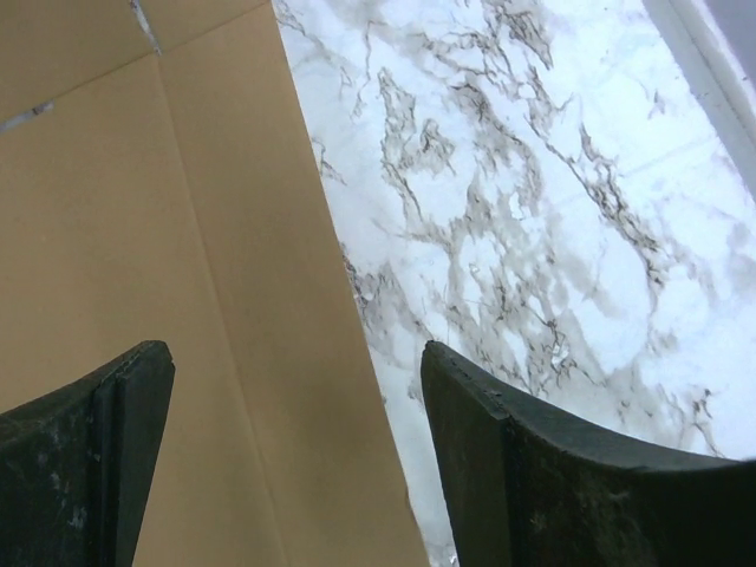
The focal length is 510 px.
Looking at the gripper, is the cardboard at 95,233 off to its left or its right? left
